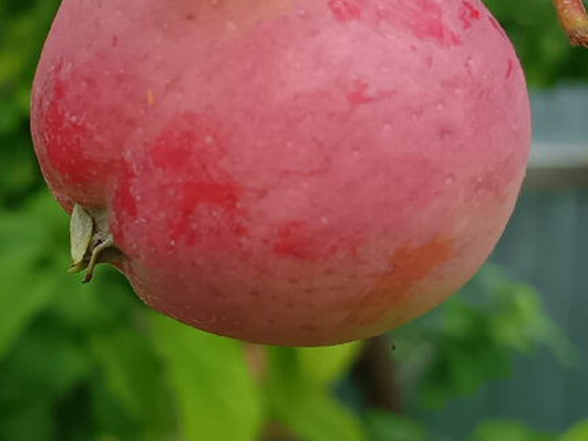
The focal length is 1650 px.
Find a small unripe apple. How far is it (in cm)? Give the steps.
Pixel: (278, 126)
Endpoints: (40, 61), (517, 189)
Size in the image = √((517 − 40)² + (189 − 61)²) = 494 px
Real size ≈ 5.0 cm
Distance = focal length × real size / size in the image = 1650 × 5.0 / 494 = 16.7 cm
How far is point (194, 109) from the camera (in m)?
0.163
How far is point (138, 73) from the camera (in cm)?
16.6
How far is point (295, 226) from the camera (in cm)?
16.2
